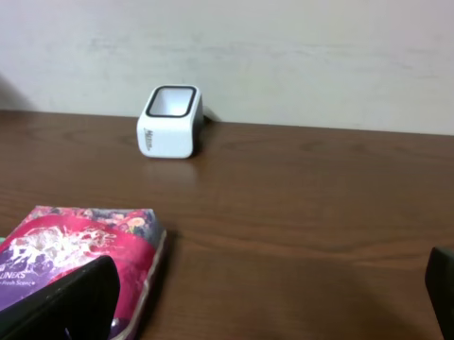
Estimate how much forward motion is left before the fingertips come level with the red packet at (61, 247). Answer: 11.9 cm
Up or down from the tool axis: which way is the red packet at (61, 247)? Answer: down
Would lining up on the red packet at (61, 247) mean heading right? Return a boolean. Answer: false
